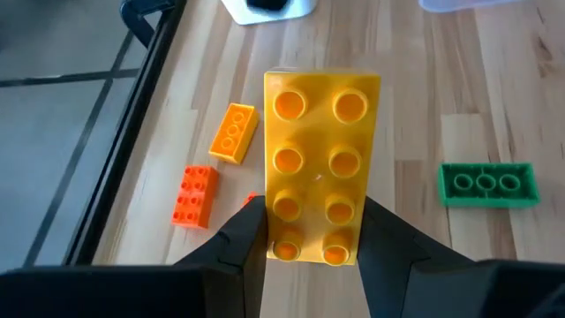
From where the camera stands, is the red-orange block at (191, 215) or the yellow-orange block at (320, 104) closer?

the yellow-orange block

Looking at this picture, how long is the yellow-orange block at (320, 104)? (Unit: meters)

0.061 m

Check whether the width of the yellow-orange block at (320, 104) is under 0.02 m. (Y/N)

N

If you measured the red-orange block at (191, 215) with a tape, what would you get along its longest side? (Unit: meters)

0.064 m

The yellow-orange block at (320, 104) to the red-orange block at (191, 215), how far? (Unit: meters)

0.241 m

